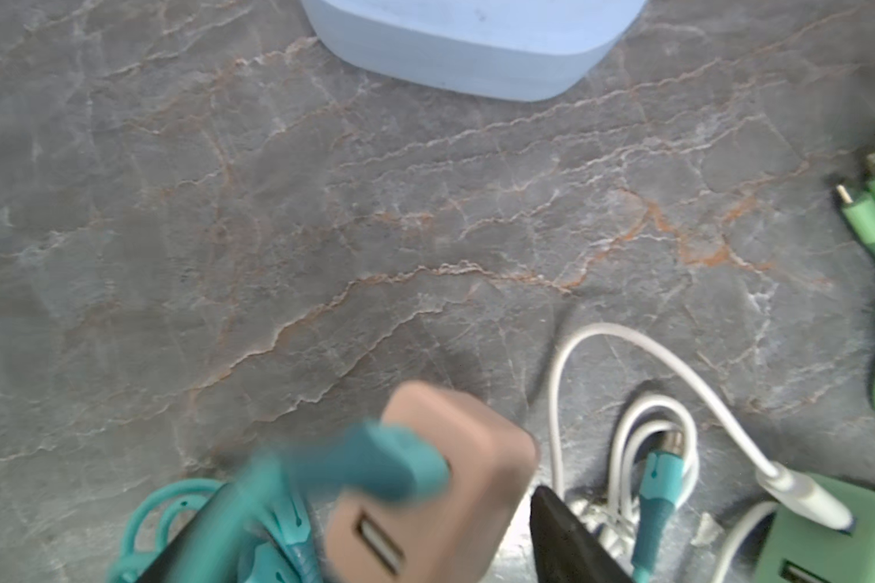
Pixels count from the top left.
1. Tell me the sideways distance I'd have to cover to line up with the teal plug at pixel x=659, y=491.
Right: 8.3 centimetres
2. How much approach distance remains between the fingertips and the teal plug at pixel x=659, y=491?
1.8 centimetres
